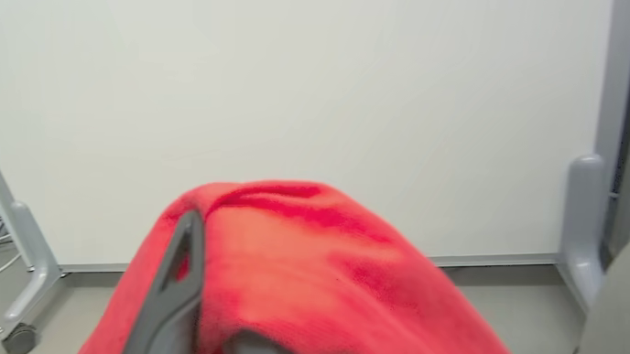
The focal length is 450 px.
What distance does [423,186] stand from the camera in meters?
0.712

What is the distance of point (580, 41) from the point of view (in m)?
0.602

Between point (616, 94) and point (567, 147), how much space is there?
81 millimetres

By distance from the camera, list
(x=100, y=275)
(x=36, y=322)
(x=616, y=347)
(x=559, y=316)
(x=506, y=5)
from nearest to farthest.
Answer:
(x=616, y=347) < (x=506, y=5) < (x=559, y=316) < (x=36, y=322) < (x=100, y=275)

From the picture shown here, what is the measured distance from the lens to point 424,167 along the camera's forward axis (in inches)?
27.45

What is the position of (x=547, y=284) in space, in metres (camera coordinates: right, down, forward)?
(0.369, 0.177, 0.804)

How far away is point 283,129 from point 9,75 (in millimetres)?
472

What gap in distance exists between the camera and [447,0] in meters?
0.589

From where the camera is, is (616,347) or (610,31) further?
(610,31)

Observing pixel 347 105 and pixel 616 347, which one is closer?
pixel 616 347

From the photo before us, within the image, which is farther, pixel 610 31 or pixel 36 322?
pixel 36 322

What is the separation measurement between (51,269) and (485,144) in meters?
0.844

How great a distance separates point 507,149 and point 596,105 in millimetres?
109

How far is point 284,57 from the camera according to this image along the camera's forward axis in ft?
2.081

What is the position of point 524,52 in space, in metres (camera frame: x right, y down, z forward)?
(0.248, -0.150, 0.612)

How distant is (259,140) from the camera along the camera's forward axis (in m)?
0.698

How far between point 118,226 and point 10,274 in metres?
0.473

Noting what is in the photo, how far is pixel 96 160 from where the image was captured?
0.743 metres

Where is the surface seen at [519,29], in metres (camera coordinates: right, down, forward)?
(0.237, -0.174, 0.600)

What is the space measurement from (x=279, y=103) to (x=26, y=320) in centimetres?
71.9

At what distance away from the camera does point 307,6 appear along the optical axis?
23.67 inches

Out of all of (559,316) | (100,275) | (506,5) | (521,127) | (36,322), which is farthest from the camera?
(100,275)

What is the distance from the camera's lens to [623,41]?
599 mm
